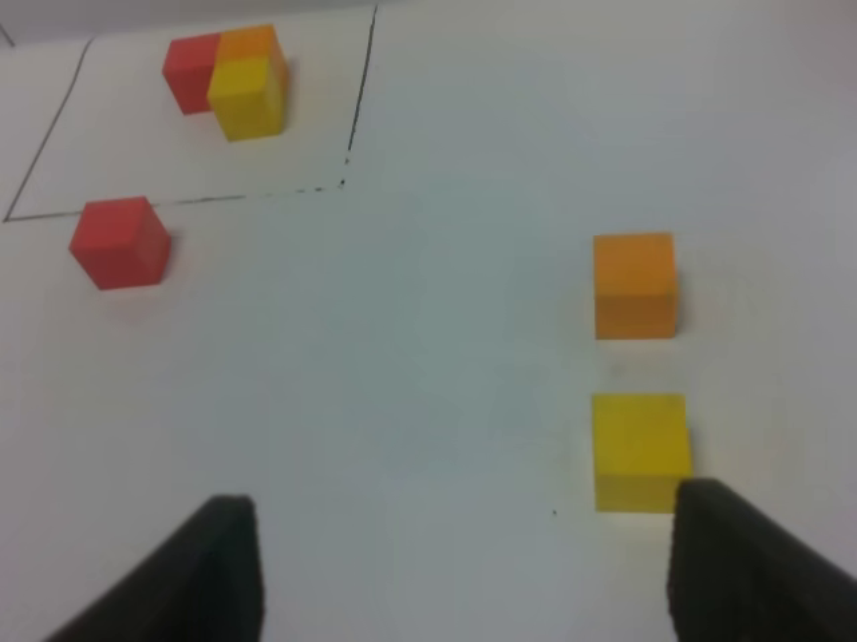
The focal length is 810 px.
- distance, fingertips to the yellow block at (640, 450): 25.0 centimeters
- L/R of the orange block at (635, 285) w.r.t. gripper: Right
